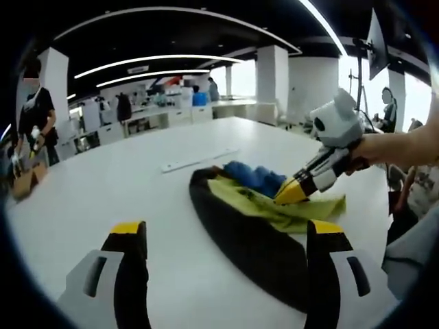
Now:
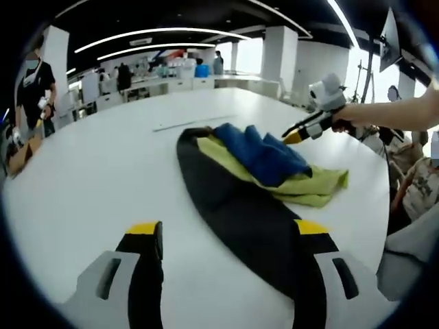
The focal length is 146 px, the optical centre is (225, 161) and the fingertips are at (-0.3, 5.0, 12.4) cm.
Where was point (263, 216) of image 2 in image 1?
[272, 248]
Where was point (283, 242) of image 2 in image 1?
[294, 261]
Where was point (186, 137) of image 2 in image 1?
[197, 179]
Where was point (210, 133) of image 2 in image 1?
[218, 173]
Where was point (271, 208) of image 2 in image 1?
[279, 240]
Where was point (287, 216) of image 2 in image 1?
[294, 246]
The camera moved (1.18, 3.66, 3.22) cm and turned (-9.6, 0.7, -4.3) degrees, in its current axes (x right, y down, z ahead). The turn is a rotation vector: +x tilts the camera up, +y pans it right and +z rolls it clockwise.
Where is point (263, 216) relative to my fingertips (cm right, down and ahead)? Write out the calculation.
Same point in image 1: (272, 248)
Lens distortion: too large to triangulate
Depth by eye ≈ 16.5 cm
Right of the camera ≈ 4.6 cm
Down from the camera ≈ 6.7 cm
Offset = (right, down, depth) − fingertips = (4.6, 6.7, 16.5) − (-0.3, 5.0, 12.4) = (4.9, 1.7, 4.1) cm
If I closed now, would that point be between the fingertips? no
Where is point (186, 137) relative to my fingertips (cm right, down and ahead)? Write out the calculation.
Same point in image 1: (197, 179)
Lens distortion: too large to triangulate
Depth by eye ≈ 29.3 cm
Right of the camera ≈ -8.1 cm
Down from the camera ≈ -5.0 cm
Offset = (right, down, depth) − fingertips = (-8.1, -5.0, 29.3) − (-0.3, 5.0, 12.4) = (-7.8, -10.0, 16.9) cm
If I closed now, would that point be between the fingertips? no
